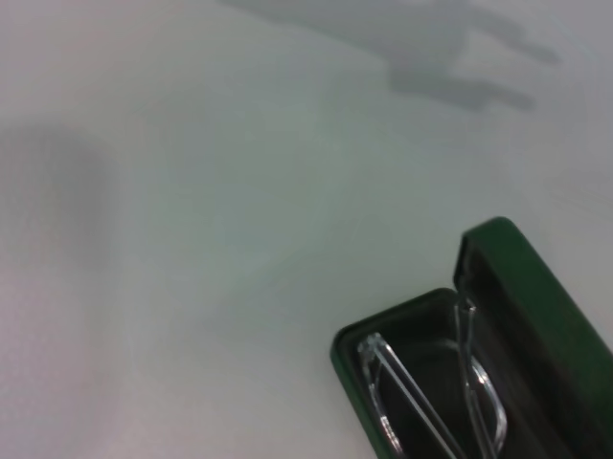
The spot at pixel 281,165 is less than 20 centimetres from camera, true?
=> no
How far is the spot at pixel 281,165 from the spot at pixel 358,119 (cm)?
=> roughly 5.6 centimetres
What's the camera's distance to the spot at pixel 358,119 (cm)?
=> roughly 32.8 centimetres
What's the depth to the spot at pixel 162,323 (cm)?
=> roughly 25.7 centimetres
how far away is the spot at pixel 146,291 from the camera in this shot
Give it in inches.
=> roughly 10.4 inches
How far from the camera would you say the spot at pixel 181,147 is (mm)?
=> roughly 308 millimetres
